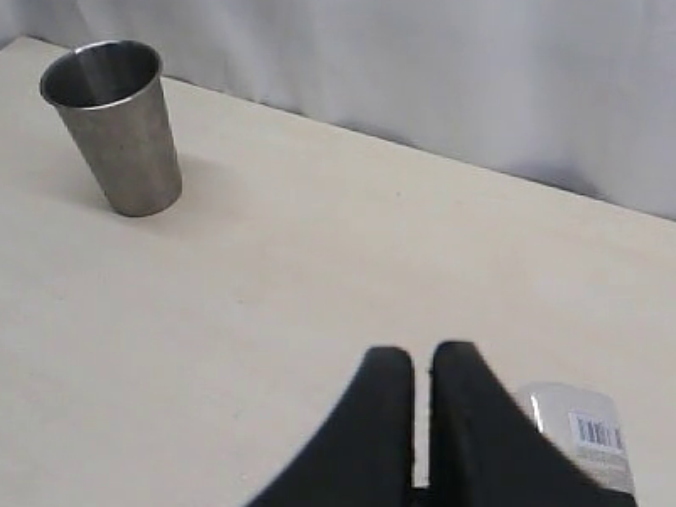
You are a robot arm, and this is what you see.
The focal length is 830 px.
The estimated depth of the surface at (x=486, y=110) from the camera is 0.674m.
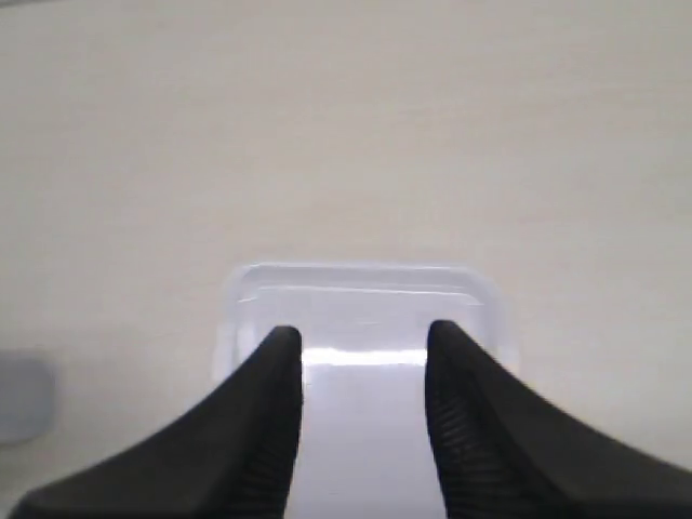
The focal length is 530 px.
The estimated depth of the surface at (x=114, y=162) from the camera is 0.450m.
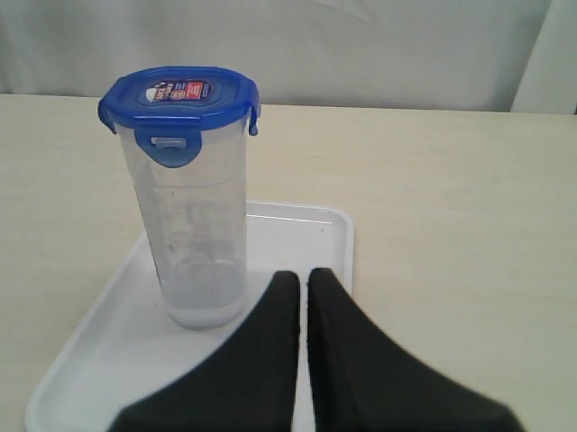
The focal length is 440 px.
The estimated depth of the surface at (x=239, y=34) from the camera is 0.661m.
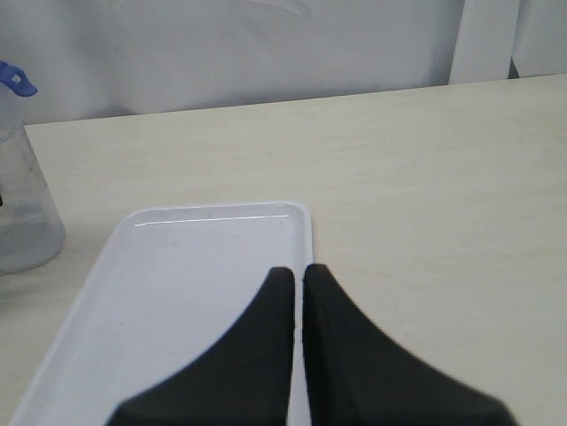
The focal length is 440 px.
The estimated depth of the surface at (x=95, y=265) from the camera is 0.392m.
